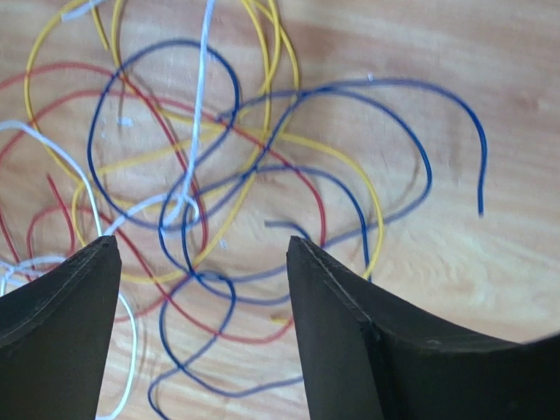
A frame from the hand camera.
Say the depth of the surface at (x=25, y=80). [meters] 0.214 meters
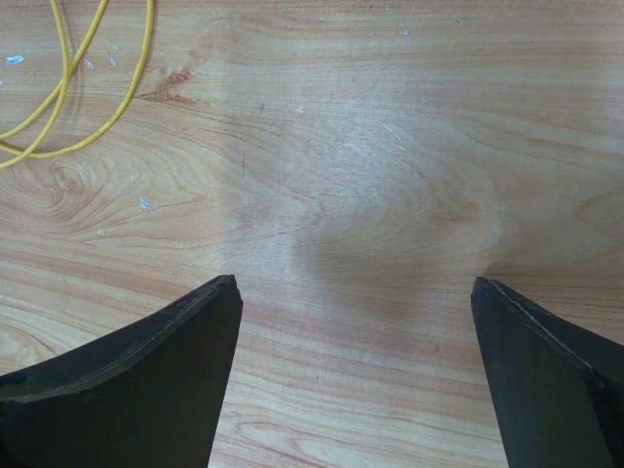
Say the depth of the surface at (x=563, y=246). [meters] 0.135 meters
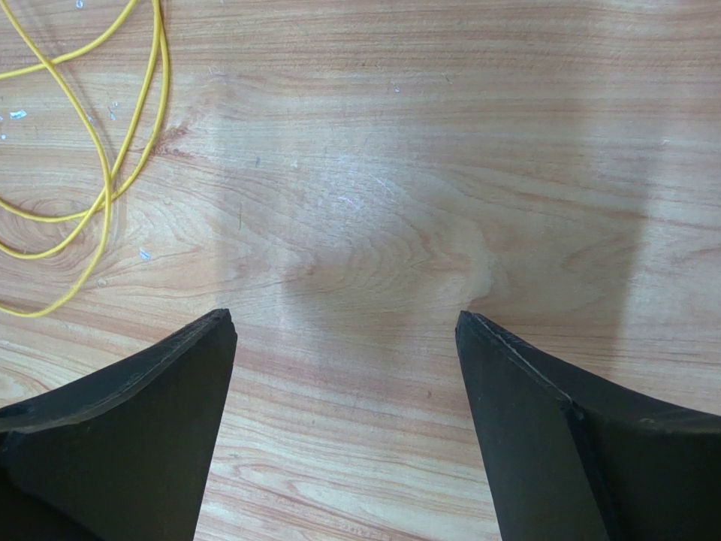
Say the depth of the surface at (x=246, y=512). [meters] 0.200 meters
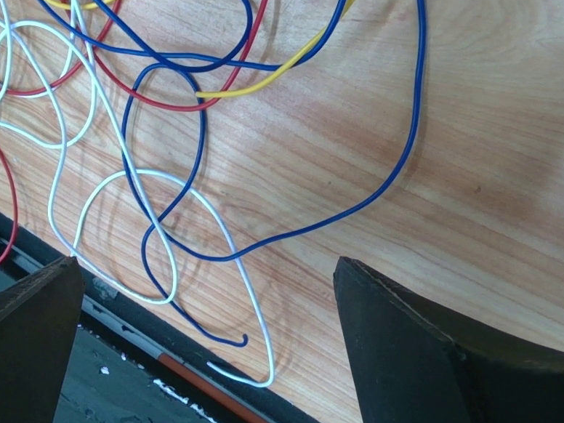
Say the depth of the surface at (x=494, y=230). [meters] 0.158 meters
